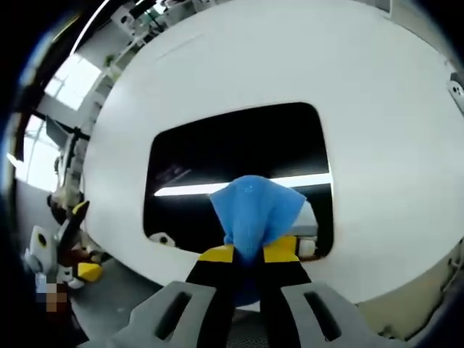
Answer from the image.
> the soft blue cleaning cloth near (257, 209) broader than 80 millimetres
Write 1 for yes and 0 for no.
0
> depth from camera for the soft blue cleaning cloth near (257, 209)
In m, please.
Depth: 0.101 metres.
